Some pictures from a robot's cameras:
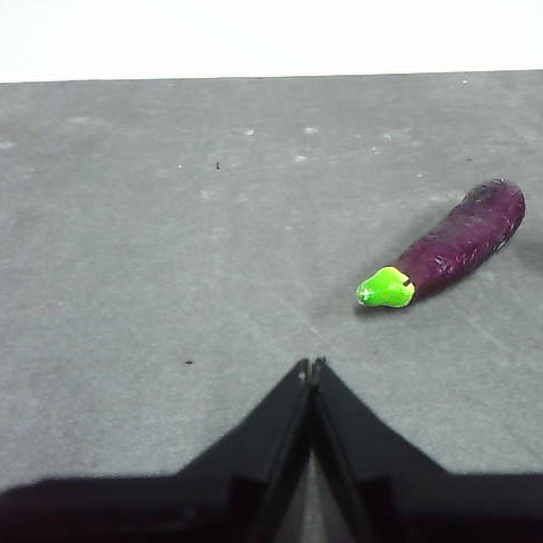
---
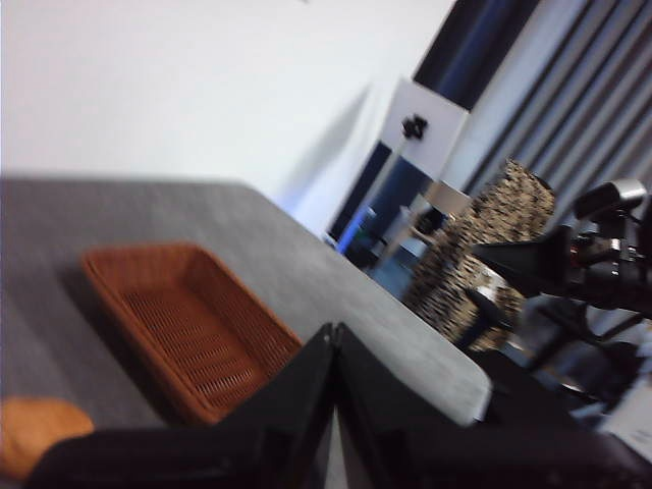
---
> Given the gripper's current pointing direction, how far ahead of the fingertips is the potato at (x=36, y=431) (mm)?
165
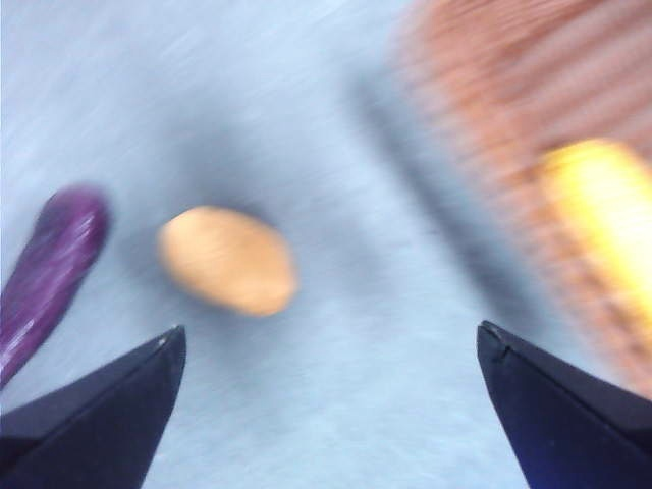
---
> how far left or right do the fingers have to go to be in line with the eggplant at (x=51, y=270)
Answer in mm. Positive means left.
175
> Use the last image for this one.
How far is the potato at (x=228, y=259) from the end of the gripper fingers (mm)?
163
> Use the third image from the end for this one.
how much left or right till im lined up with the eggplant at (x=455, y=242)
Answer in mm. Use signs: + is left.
-89
